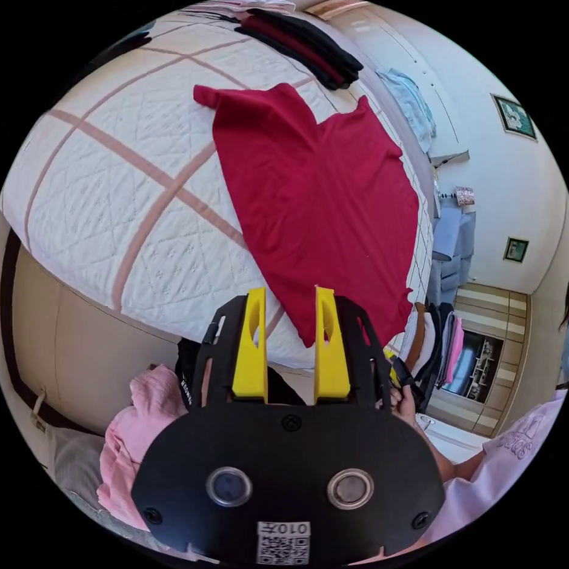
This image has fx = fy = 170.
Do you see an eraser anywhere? Nope
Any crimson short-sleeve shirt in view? Yep
